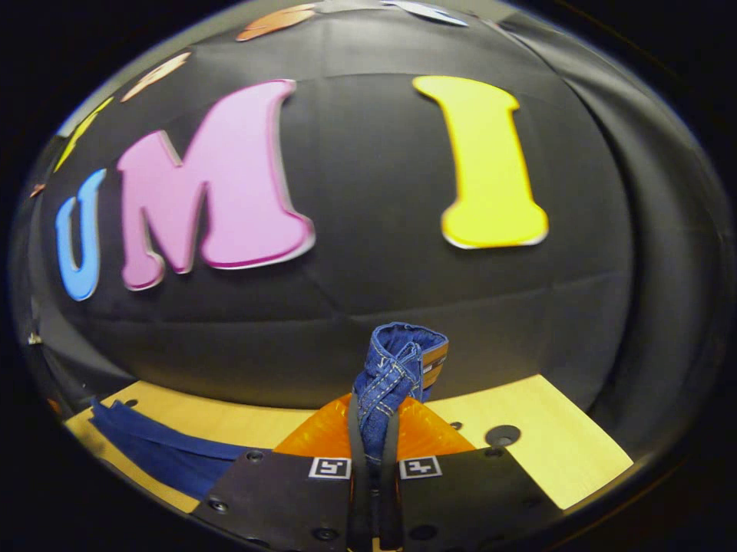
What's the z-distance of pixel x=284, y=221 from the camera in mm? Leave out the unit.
323

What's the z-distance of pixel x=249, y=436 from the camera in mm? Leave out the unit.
287

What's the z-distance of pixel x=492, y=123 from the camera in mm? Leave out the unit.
288

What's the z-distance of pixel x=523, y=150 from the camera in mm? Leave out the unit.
303

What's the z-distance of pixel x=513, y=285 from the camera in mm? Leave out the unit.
367

